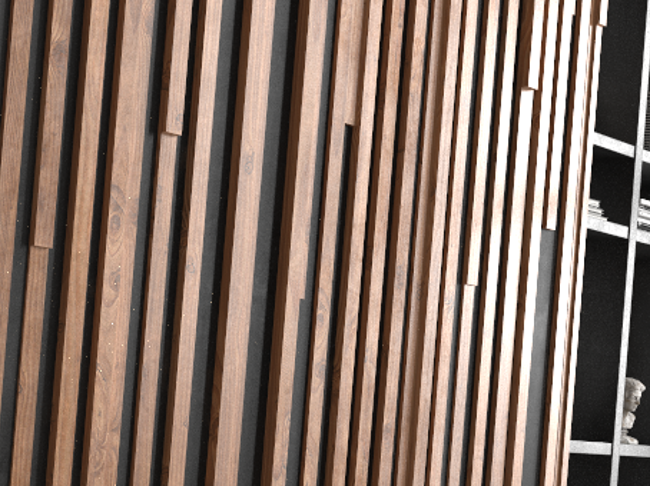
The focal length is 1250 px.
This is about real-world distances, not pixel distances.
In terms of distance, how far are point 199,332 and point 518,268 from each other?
1.17 m

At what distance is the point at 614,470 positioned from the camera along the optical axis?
13.9ft

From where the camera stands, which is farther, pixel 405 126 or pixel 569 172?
pixel 569 172

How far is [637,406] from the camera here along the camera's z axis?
478 centimetres

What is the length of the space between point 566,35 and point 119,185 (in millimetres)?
1688

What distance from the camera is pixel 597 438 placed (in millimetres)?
4295

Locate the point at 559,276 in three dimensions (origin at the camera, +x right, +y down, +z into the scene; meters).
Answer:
(0.71, 0.11, 3.80)

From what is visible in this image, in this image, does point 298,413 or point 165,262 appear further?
point 298,413

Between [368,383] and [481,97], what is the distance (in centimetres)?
90

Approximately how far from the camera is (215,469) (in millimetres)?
2857

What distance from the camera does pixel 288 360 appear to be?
3.02 metres

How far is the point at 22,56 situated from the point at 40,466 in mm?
843

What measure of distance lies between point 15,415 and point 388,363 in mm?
1078

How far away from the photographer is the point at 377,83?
3321mm

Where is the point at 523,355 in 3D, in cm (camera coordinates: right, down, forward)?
(58, 33, 365)

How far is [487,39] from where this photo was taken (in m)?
3.60

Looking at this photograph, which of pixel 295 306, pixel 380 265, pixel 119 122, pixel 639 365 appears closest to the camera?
pixel 119 122

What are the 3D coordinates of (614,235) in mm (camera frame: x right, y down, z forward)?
(981, -21, 4287)

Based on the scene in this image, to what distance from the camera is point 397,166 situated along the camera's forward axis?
132 inches

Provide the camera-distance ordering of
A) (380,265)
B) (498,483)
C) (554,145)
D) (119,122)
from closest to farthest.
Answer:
1. (119,122)
2. (380,265)
3. (498,483)
4. (554,145)

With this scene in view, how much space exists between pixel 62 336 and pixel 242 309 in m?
0.50

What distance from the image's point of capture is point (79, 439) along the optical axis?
266 centimetres

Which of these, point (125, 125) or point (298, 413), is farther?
point (298, 413)
